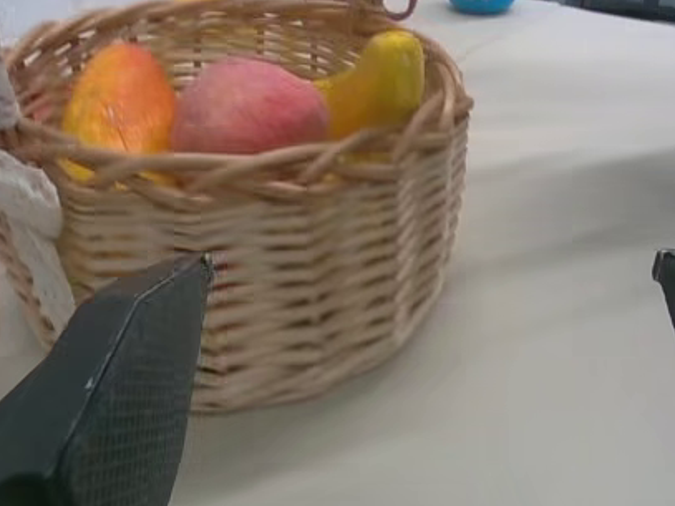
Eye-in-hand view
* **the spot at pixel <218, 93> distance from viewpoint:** 24 cm
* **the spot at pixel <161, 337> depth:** 8 cm
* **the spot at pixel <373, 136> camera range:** 19 cm
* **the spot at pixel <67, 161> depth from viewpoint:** 18 cm
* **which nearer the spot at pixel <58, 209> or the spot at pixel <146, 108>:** The spot at pixel <58, 209>
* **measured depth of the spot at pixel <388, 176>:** 19 cm
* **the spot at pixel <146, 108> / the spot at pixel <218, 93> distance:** 3 cm
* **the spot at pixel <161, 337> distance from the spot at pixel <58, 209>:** 11 cm
